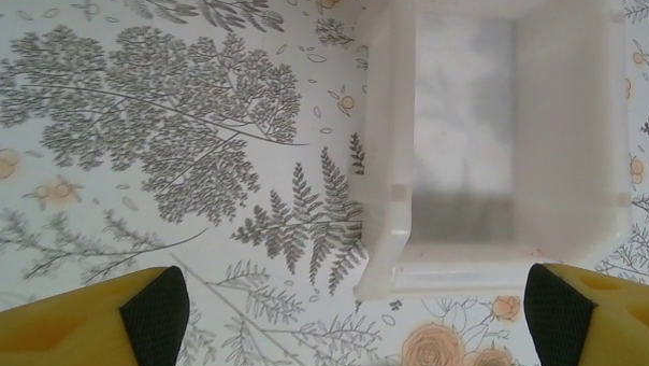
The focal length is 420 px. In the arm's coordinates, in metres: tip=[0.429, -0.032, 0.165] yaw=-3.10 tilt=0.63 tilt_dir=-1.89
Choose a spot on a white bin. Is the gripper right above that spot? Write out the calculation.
White bin: pixel (495, 141)
Where the gripper would land: (288, 228)
Gap right in the picture ≈ 0.132 m
Gap up in the picture ≈ 0.050 m
Picture right, in the arm's axes = (cos(yaw), sin(yaw)) = (cos(-3.10), sin(-3.10)) = (-0.999, -0.042)
Picture up, in the arm's axes = (-sin(yaw), cos(yaw)) = (0.042, -0.999)
Move = gap right × picture right + gap up × picture up = 0.132 × (-0.999, -0.042) + 0.050 × (0.042, -0.999) = (-0.130, -0.055) m
New position = tip + move = (0.429, -0.032) + (-0.130, -0.055) = (0.299, -0.087) m
Distance to move = √((-0.130)² + (-0.055)²) = 0.141 m
Lined up (within 0.02 m)? 0.141 ≥ 0.02, so no
